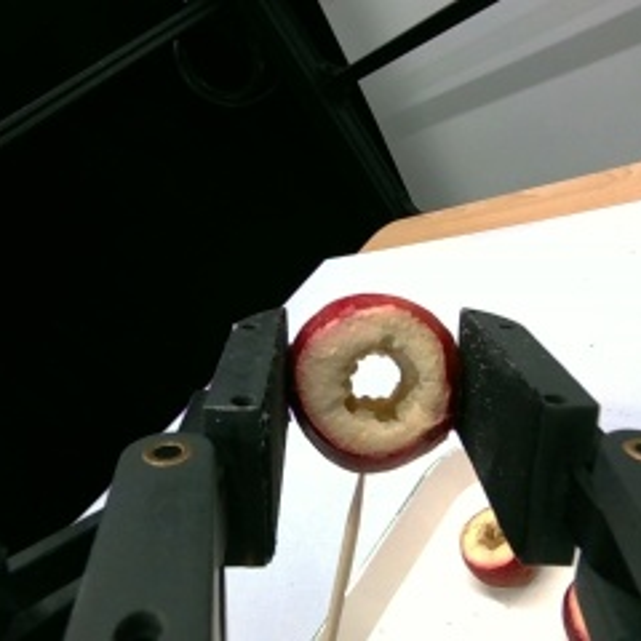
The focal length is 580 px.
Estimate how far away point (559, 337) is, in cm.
31.5
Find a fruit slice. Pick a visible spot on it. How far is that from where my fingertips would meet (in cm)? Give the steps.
Where the fingertips would meet: pixel (370, 354), depth ≈ 11.2 cm
Fruit slice: pixel (492, 562), depth ≈ 20.6 cm
Ahead = object depth - fingertip depth = 20.6 - 11.2 = 9.4 cm
Right of the fingertips ≈ 5.1 cm
Down from the fingertips ≈ 8.0 cm
Straight-line distance = √(ahead² + right² + down²) = √(9.4² + 5.1² + 8.0²) = 13.4 cm
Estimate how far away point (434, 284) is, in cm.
45.1
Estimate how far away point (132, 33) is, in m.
1.15
